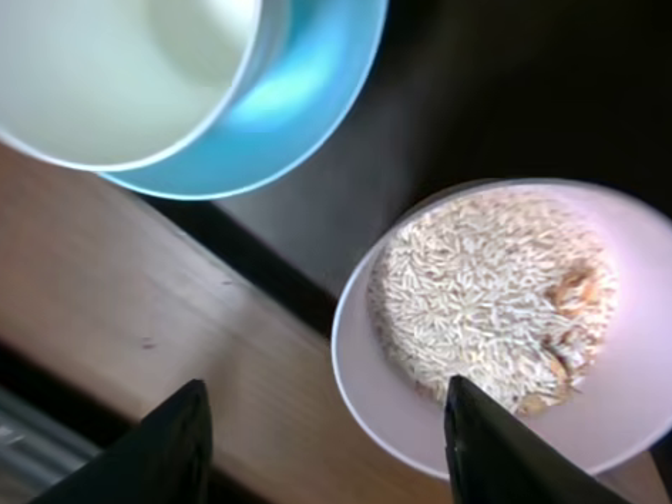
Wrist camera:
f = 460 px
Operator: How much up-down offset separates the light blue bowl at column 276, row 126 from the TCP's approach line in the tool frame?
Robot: Up by 4.4 cm
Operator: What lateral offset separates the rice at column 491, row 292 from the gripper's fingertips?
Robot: Right by 7.1 cm
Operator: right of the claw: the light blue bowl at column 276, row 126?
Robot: No
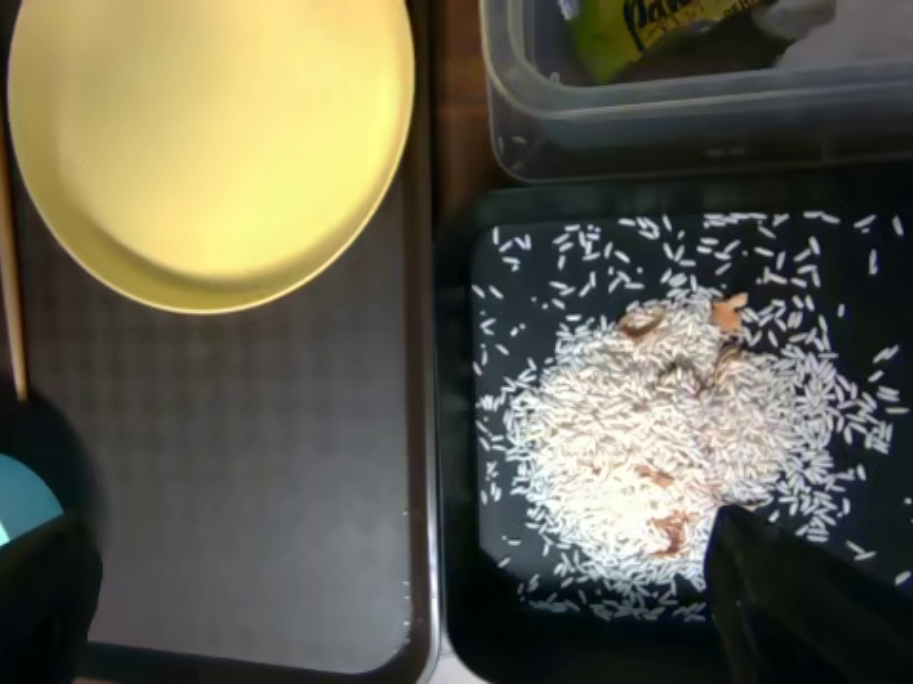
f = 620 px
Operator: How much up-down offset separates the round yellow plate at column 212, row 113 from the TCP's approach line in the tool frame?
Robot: Up by 4.9 cm
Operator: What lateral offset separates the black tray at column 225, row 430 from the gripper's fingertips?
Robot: Left by 7.9 cm
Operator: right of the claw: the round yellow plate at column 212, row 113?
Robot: No
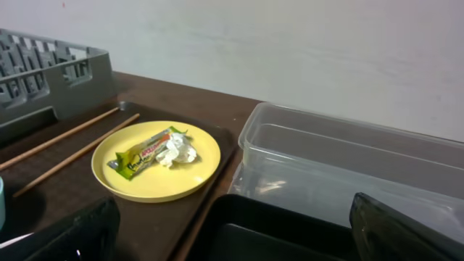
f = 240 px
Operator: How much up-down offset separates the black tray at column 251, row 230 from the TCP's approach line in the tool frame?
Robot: Down by 15.5 cm
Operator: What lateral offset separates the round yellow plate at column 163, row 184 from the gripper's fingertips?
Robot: Left by 9.4 cm
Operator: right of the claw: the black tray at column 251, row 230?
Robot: Yes
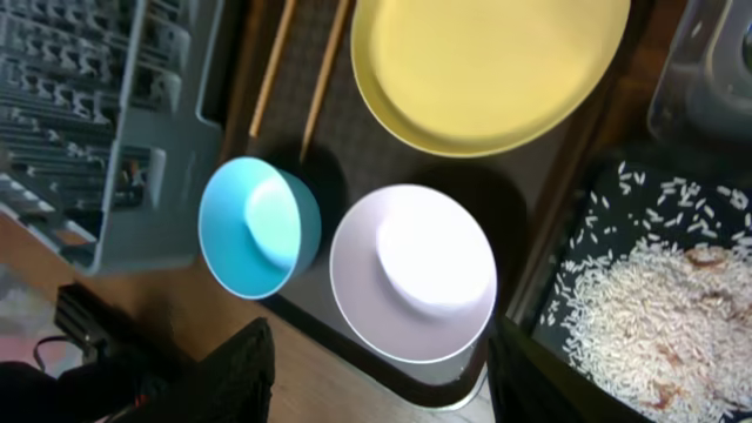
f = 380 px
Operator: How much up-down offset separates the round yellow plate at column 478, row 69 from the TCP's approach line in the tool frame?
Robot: Up by 4.9 cm
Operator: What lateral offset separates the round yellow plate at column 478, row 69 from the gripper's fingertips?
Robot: Right by 7.5 cm
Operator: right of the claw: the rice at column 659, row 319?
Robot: Yes
